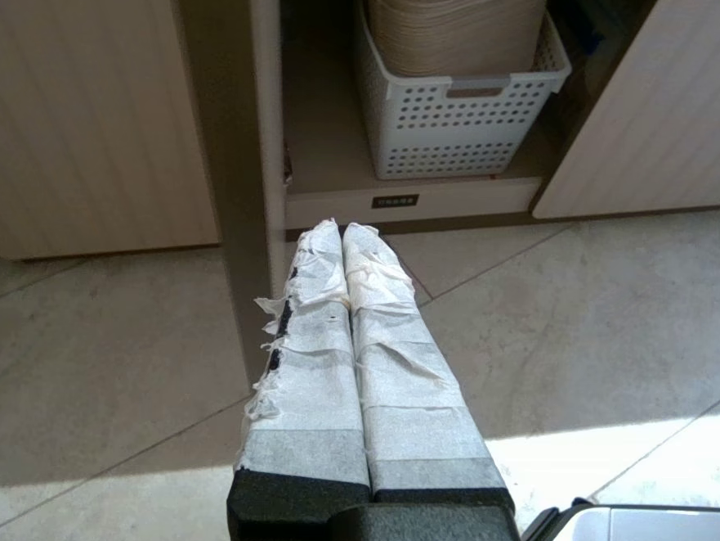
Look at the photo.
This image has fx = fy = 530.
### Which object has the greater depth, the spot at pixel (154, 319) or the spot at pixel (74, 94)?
The spot at pixel (154, 319).

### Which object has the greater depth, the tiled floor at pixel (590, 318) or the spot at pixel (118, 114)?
The tiled floor at pixel (590, 318).

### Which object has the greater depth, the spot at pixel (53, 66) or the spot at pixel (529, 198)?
The spot at pixel (529, 198).

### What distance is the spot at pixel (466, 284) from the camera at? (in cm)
88.9 cm.

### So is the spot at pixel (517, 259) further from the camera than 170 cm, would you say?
No.

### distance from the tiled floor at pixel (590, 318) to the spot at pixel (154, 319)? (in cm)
68.0 cm.

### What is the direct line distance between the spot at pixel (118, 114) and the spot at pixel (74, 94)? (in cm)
5.0 cm.

